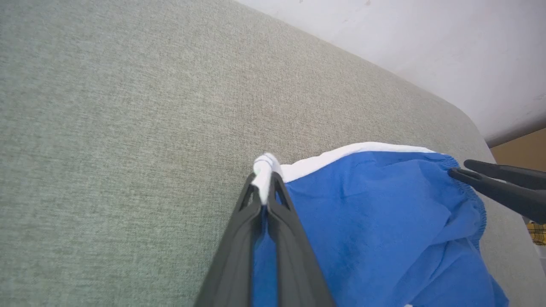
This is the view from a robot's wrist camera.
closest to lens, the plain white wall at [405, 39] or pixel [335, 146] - pixel [335, 146]
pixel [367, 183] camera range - 185 mm
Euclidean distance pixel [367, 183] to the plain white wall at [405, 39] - 470 mm
